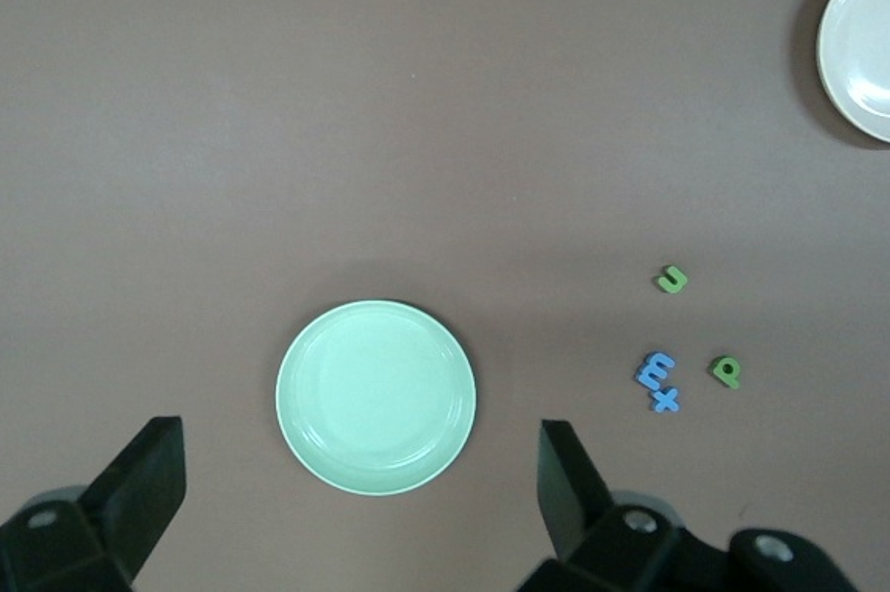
Quick check: width of the green plate @ (374, 383)?
[A] 336 millimetres [B] 200 millimetres [C] 119 millimetres [D] 566 millimetres
B

Kindly provide the distance between the cream-white plate @ (853, 34) and the green plate @ (374, 383).
[A] 394 millimetres [B] 588 millimetres [C] 263 millimetres [D] 176 millimetres
B

